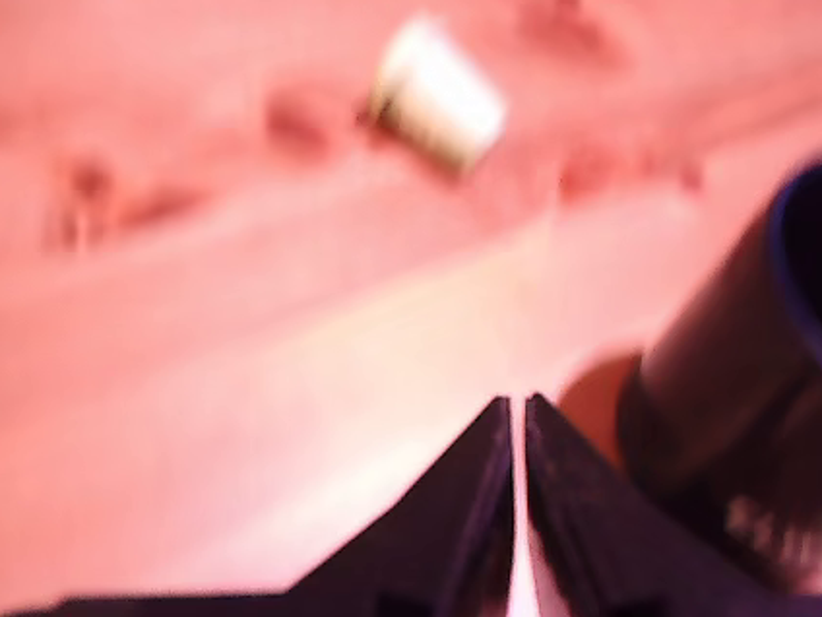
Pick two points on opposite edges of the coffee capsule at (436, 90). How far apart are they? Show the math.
True size ≈ 5.4 cm
Edges: (382, 54), (501, 134)
Apparent size = √((501 − 382)² + (134 − 54)²) = 143 px
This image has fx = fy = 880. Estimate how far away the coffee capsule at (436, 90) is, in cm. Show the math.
Depth = focal length × true size ÷ apparent size = 880 × 5.4 ÷ 143 = 33.2 cm
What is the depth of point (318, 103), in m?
0.31
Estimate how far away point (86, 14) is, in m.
0.30
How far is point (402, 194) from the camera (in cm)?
29.6
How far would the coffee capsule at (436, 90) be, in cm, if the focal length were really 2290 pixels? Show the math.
Depth = focal length × true size ÷ apparent size = 2290 × 5.4 ÷ 143 = 86.5 cm
